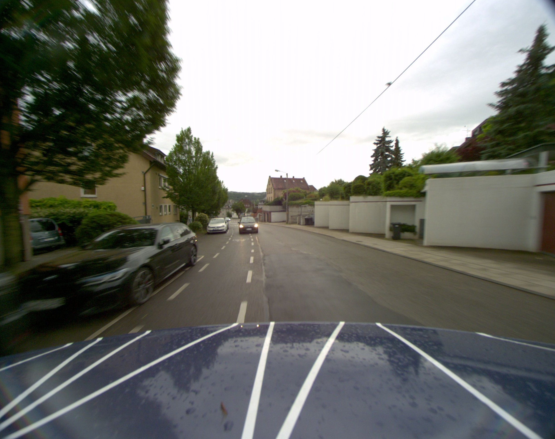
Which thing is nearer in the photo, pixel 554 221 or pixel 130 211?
pixel 554 221

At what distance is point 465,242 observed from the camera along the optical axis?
8.41 meters

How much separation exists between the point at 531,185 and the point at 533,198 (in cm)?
46

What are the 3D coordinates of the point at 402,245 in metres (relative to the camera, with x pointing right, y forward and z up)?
(5.61, 9.46, -1.17)

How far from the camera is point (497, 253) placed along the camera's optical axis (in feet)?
25.1

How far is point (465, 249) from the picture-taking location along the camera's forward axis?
834cm

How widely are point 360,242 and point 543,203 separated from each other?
6.12 m

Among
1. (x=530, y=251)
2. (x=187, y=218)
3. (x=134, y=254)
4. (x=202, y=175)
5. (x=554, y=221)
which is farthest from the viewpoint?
(x=187, y=218)

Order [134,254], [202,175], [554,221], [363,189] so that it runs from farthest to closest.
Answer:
1. [202,175]
2. [363,189]
3. [554,221]
4. [134,254]

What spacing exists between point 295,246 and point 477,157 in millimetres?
24335

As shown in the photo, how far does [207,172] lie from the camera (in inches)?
689

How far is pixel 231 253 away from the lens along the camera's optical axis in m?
9.35

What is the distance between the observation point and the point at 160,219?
65.9ft

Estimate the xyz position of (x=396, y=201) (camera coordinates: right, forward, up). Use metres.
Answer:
(6.56, 11.54, 0.99)

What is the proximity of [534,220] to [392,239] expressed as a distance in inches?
196

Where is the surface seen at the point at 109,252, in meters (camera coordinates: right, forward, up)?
(-4.28, 5.16, -0.84)

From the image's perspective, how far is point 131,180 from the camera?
17.2m

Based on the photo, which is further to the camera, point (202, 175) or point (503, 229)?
point (202, 175)

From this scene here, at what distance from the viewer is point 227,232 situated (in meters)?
21.5

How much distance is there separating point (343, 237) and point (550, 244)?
7.53 metres

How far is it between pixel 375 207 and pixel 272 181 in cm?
5192

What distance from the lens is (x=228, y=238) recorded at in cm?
1552

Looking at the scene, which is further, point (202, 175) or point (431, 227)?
point (202, 175)
